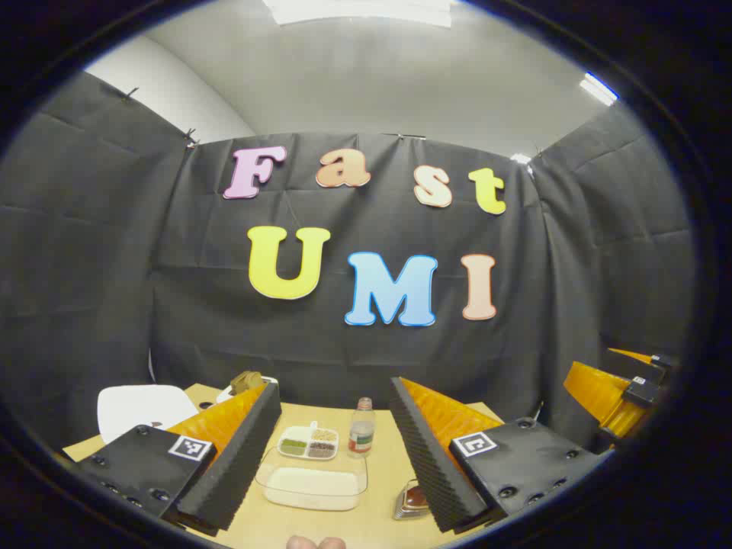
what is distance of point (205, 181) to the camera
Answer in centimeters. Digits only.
99.3

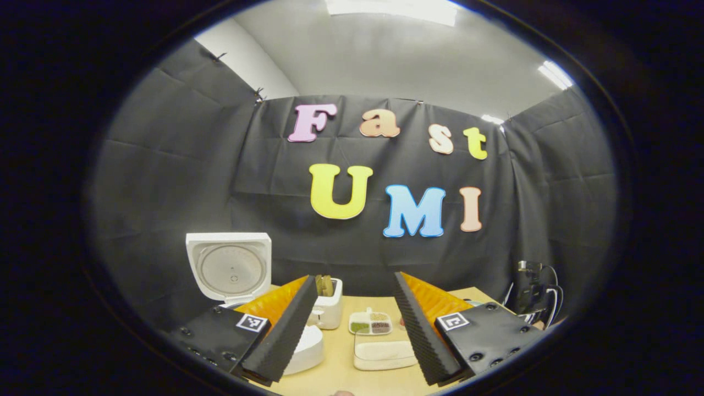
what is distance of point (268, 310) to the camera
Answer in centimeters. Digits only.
8.3

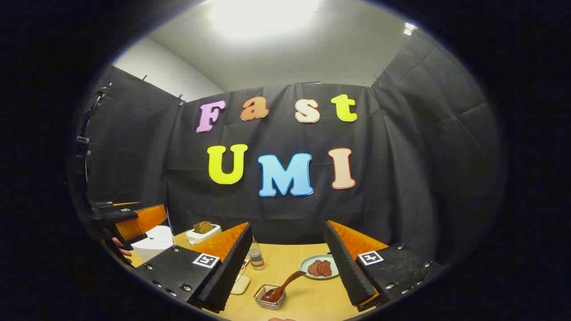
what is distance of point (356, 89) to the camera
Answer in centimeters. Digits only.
107.8

